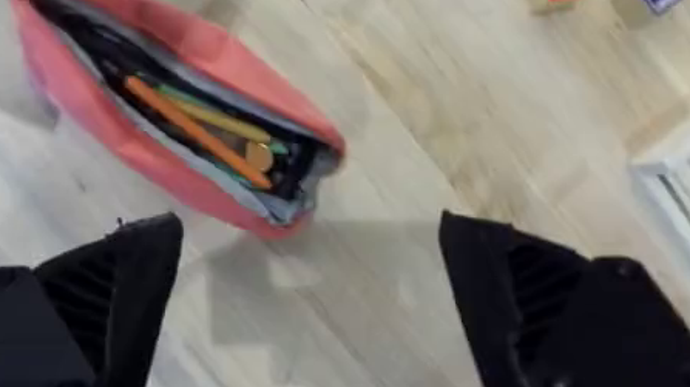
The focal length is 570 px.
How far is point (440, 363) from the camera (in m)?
0.418
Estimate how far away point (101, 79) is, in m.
0.330
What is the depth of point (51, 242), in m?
0.404
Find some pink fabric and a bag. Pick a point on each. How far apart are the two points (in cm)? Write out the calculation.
Pink fabric: pixel (199, 42), depth ≈ 34.5 cm
Bag: pixel (141, 68), depth ≈ 36.5 cm
Difference across the image ≈ 4.3 cm
Depth difference = 36.5 − 34.5 = 2.0 cm
Straight-line distance = √(difference across the image² + depth difference²) = √(4.3² + 2.0²) = 4.7 cm
